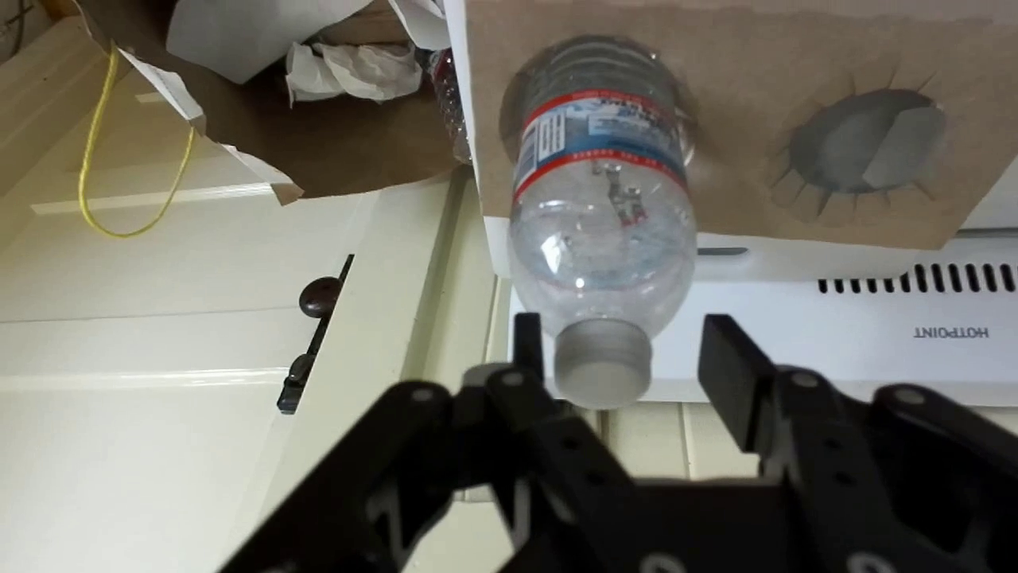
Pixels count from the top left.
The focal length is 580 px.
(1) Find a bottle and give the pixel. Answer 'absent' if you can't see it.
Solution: 601,238
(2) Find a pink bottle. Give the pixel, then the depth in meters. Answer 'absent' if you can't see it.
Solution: absent
